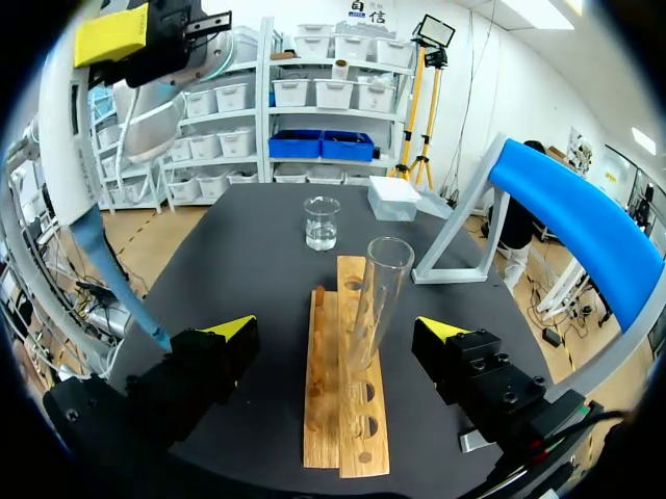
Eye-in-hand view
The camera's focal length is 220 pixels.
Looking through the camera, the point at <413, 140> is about 2039mm away.
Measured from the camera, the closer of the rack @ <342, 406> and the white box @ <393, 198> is the rack.
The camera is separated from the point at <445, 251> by 437mm.
